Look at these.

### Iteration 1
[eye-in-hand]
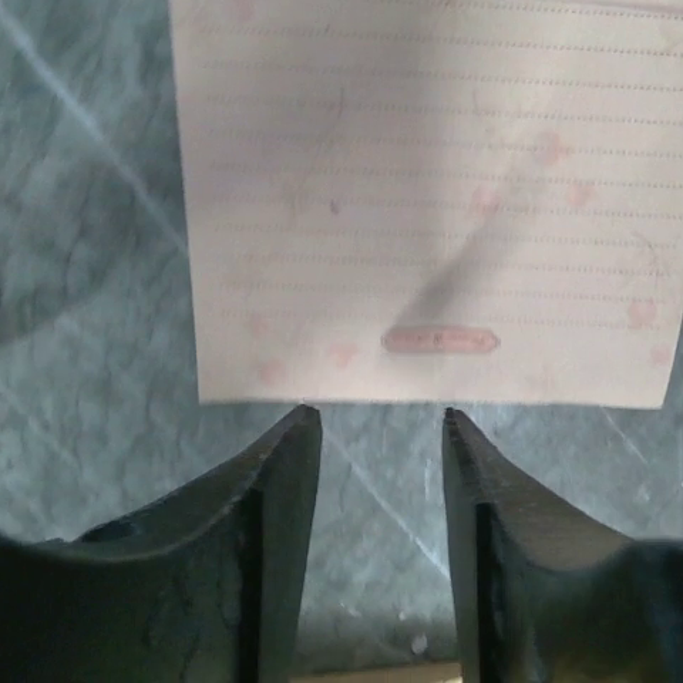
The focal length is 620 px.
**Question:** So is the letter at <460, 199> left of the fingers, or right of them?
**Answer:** right


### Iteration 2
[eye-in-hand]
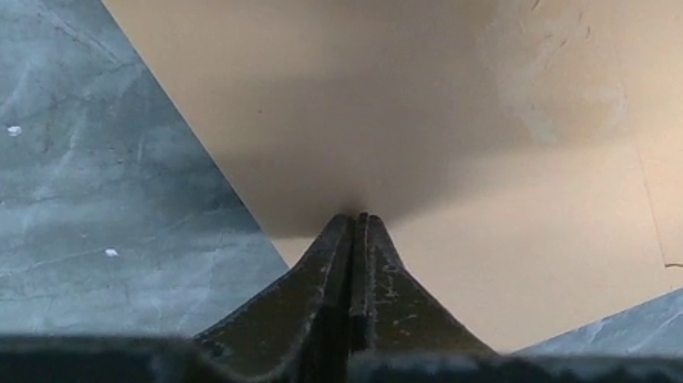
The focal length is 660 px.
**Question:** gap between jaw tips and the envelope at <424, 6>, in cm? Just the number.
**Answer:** 5.5


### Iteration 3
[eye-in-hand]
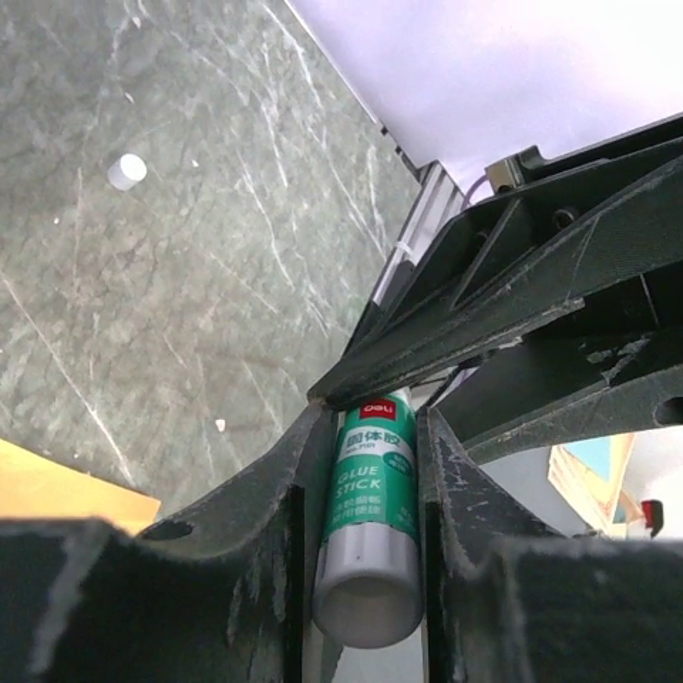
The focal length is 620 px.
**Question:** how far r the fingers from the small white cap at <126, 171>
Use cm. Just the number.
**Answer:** 37.9


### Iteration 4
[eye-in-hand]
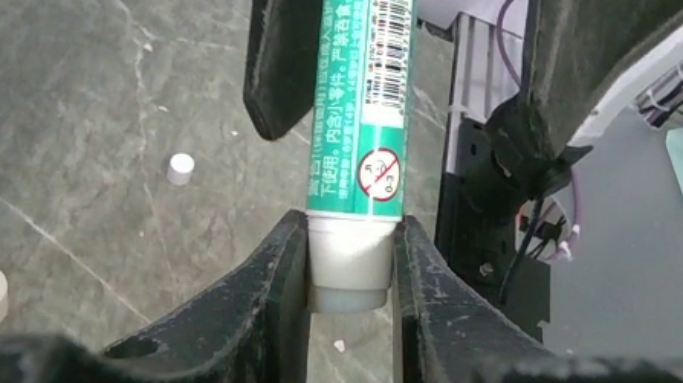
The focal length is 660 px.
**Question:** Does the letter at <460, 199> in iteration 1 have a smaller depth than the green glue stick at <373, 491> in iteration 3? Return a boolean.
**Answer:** false

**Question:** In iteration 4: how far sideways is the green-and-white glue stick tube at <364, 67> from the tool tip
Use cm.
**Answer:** 0.2 right

